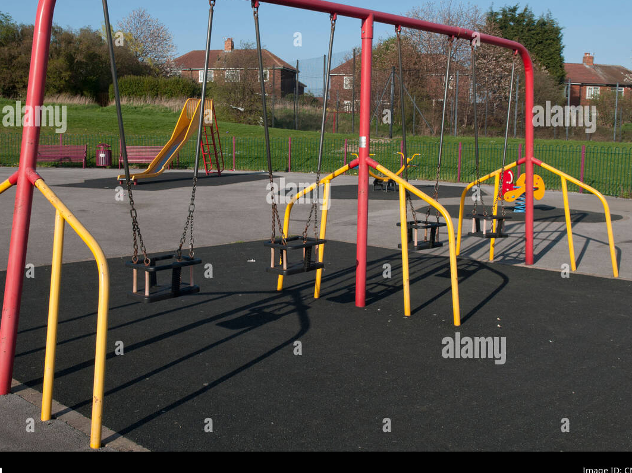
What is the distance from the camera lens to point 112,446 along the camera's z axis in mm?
3250

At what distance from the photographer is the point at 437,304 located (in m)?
6.23

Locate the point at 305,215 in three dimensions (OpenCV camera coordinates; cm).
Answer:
(-19, -40, 1274)

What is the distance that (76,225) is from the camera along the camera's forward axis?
3.43 meters

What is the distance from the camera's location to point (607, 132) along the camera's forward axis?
34139mm

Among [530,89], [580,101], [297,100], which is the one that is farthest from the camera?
[580,101]

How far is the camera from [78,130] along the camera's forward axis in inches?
1226

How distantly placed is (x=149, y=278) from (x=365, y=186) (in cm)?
241

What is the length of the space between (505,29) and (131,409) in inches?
1920

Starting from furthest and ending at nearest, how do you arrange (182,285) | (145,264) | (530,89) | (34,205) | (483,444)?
1. (34,205)
2. (530,89)
3. (182,285)
4. (145,264)
5. (483,444)

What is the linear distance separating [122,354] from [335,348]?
1.51 metres

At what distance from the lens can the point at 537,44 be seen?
47681 millimetres

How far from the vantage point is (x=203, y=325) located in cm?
537

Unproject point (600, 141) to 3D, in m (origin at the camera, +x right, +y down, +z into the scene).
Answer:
(13.58, -4.54, 32.20)

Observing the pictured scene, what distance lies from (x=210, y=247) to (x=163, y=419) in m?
5.45

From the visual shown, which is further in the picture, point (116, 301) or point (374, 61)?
point (374, 61)

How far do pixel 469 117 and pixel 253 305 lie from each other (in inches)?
1188

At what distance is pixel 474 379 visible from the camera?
14.2 ft

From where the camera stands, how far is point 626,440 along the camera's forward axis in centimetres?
347

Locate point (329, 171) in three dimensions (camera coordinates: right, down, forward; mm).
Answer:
(477, -2378, 24523)

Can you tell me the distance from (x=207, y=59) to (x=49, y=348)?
2.28 metres

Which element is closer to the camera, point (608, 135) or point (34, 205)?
point (34, 205)

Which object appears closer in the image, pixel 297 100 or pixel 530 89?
pixel 530 89
